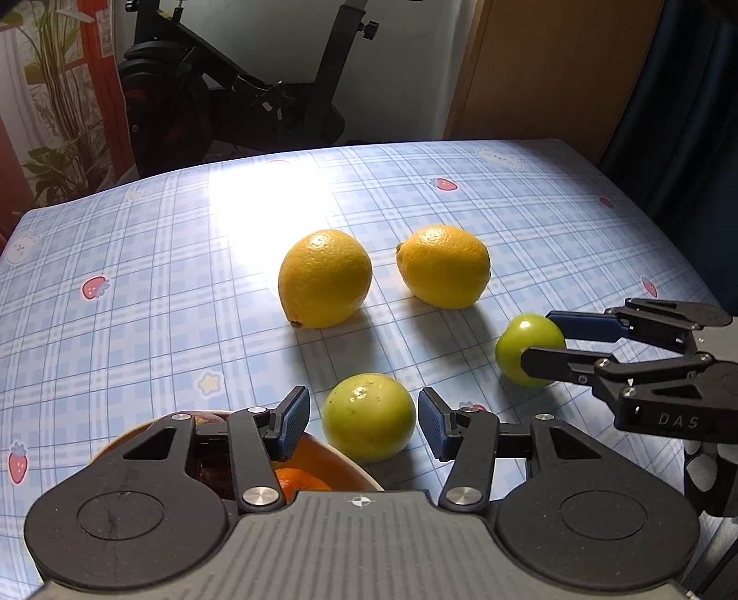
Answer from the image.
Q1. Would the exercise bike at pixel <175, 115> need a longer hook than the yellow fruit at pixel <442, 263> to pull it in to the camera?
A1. yes

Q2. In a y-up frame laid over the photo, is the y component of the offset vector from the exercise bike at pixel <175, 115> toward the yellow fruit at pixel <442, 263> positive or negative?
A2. negative

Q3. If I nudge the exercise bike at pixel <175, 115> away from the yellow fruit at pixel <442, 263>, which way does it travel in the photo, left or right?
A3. left

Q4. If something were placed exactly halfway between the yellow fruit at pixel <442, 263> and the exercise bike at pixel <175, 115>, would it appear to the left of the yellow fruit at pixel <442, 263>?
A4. yes

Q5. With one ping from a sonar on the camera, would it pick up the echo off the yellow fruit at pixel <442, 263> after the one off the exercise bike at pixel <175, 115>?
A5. no

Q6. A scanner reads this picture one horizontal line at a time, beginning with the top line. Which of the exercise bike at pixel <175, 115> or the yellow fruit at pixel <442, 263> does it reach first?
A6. the exercise bike

